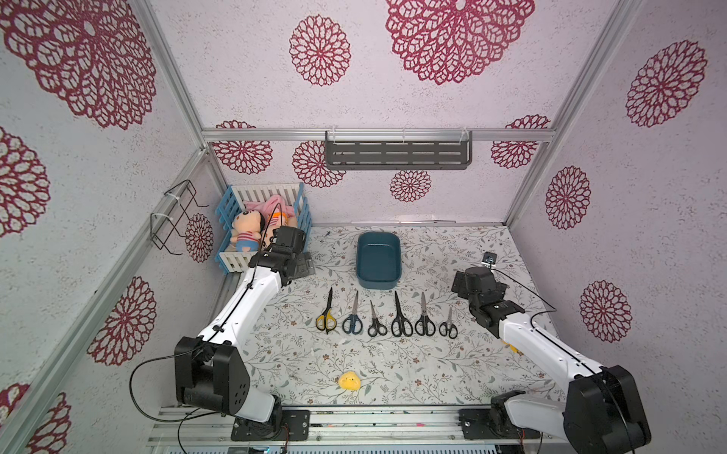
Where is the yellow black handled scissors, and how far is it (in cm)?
(326, 322), 95.0 cm
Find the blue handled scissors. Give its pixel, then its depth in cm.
(353, 324), 94.7 cm
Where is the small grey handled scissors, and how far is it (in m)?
(382, 330), 0.931 m
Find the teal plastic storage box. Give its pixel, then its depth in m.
(378, 255), 1.122 m
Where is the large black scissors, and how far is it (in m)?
(401, 326), 0.935 m
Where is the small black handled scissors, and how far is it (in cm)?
(446, 328), 93.5 cm
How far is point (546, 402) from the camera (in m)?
0.566
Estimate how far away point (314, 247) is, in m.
1.183
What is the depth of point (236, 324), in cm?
46.7
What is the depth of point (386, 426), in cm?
76.9
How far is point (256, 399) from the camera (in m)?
0.582
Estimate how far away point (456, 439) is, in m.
0.737
